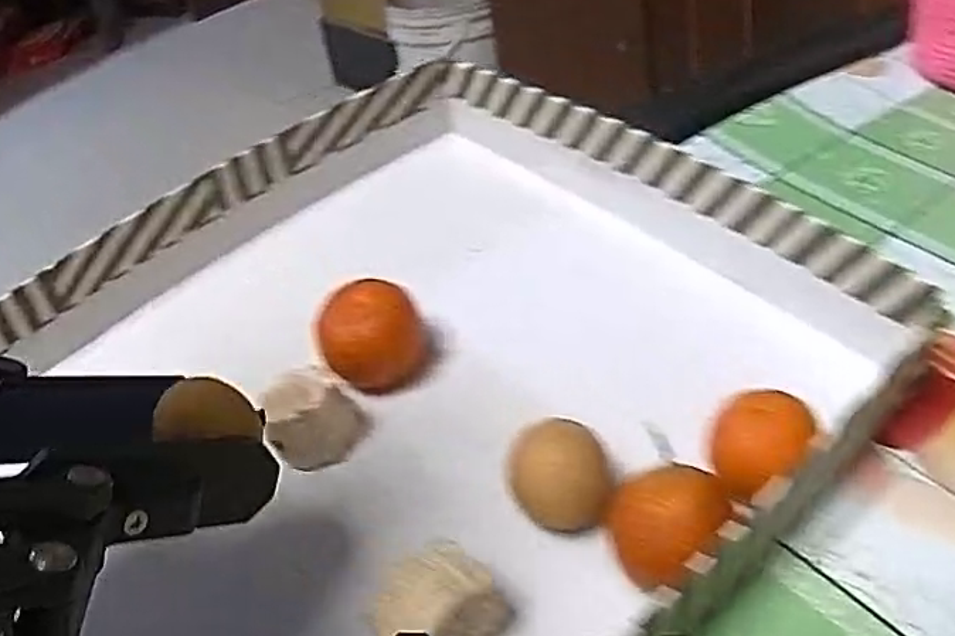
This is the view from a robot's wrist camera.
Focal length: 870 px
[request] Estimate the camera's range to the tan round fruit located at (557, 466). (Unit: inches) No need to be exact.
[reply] 8 in
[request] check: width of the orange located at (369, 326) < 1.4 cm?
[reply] no
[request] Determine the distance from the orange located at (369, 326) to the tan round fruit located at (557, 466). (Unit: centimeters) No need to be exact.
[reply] 7 cm
